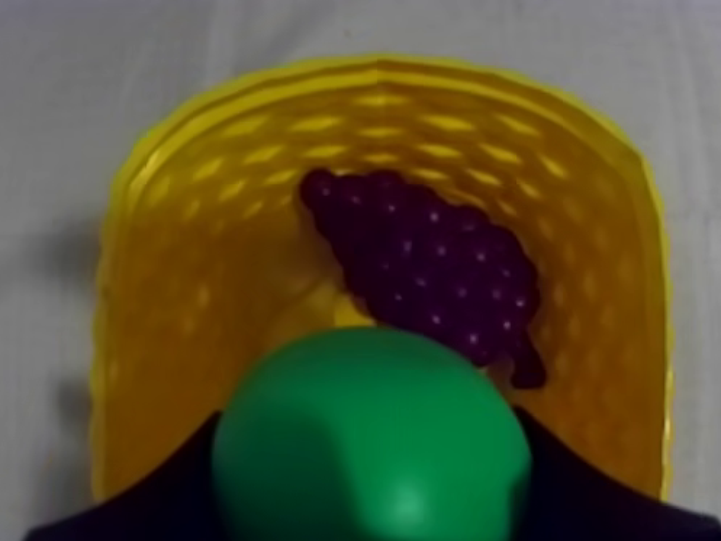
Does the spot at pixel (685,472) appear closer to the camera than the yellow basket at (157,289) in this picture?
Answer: nope
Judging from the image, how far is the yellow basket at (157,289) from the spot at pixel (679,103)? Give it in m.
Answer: about 0.307 m
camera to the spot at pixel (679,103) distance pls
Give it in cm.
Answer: about 29.3 cm
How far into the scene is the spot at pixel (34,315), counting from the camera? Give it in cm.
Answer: about 29.9 cm
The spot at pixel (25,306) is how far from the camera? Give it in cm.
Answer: about 30.0 cm
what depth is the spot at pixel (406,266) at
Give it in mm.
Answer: about 248 mm
